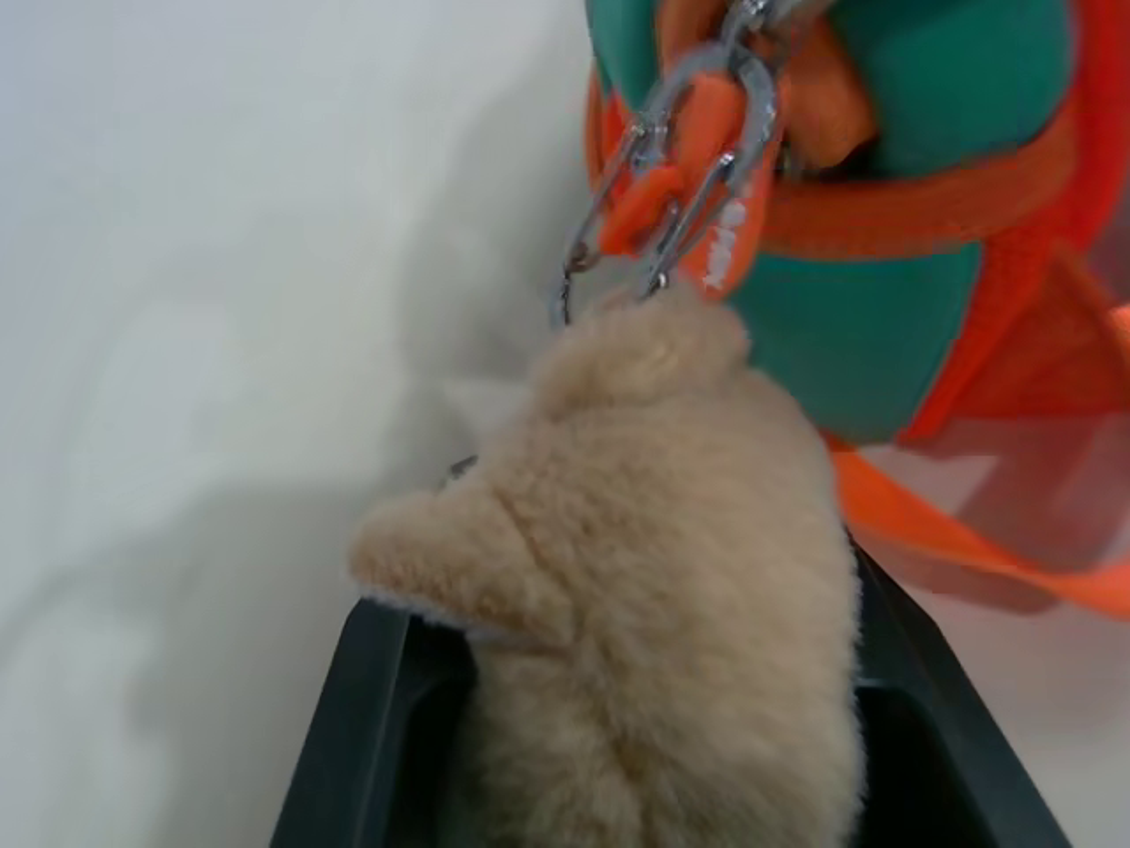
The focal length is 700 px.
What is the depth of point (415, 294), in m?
0.216
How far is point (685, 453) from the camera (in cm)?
6.2
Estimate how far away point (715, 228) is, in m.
0.075
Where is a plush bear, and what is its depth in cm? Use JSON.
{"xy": [654, 583], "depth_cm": 5.8}
